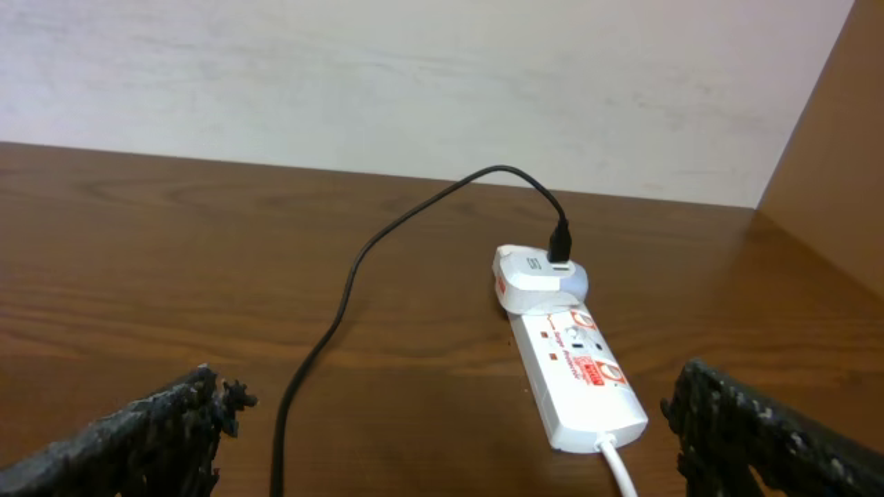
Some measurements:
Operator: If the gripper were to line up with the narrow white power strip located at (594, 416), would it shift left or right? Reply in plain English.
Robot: Right, as far as I can tell.
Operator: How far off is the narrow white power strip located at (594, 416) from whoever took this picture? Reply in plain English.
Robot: 10.8 inches from the camera.
